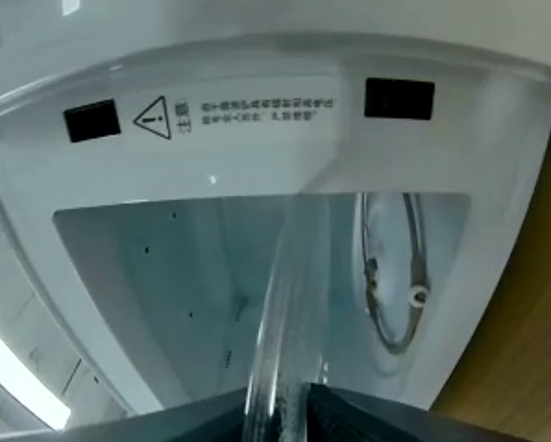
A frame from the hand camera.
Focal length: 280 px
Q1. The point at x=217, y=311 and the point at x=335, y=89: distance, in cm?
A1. 35.1 centimetres

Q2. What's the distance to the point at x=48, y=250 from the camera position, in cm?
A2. 11.4 centimetres

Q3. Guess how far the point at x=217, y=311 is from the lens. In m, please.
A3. 0.374 metres

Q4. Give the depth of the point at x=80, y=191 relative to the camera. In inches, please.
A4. 3.9 inches

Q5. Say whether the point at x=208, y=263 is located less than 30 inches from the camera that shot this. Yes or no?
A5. yes

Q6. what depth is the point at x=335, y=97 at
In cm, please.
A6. 8.2 centimetres

